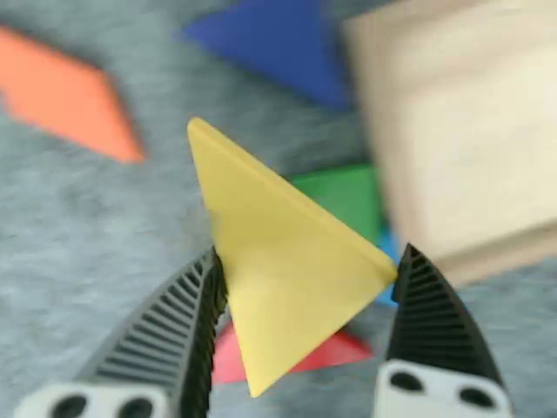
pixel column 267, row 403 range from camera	215 mm
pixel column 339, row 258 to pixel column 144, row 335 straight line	52 mm
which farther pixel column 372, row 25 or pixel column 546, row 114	Pixel column 546, row 114
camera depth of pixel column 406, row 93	147 mm
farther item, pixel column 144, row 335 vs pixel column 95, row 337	Pixel column 95, row 337
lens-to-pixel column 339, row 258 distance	105 mm
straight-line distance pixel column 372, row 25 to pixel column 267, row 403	189 mm
